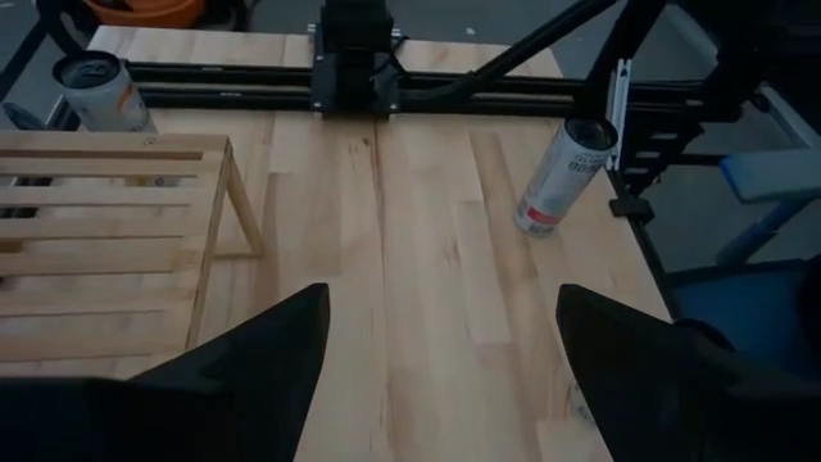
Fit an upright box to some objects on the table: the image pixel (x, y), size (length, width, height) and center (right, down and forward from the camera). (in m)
1. white aluminum can: [580, 148]; [0.058, 0.045, 0.155]; [0.164, -0.046, 0.465] m

